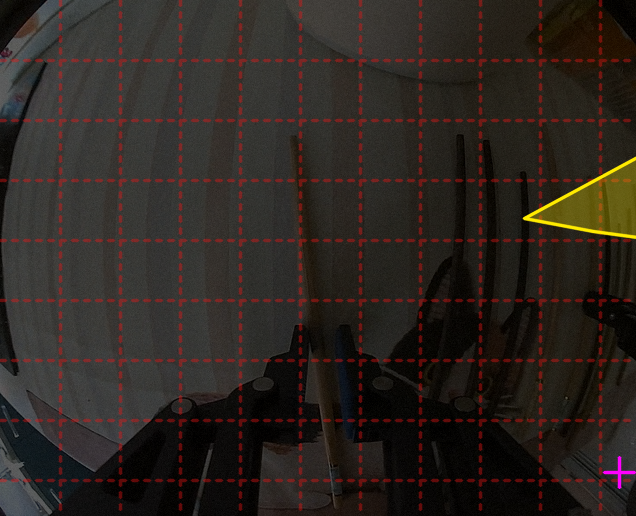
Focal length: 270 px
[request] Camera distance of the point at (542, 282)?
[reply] ~4.8 inches.
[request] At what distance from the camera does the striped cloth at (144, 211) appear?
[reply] ~4.5 inches.
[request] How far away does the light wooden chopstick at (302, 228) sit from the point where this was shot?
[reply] ~4.5 inches.
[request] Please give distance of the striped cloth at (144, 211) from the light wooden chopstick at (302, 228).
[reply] ~3.3 inches.
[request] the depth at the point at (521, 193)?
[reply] ~4.6 inches.
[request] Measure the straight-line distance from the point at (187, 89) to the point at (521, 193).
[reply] ~7.9 inches.
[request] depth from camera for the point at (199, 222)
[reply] ~4.6 inches.
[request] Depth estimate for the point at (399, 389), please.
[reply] ~2.9 inches.
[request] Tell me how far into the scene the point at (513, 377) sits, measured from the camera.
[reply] ~4.8 inches.
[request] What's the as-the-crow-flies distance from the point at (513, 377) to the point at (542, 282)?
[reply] ~2.5 inches.
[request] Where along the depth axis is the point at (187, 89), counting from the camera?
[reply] ~4.5 inches.
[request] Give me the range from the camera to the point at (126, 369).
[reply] ~4.6 inches.
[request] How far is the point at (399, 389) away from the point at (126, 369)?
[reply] ~5.9 inches.
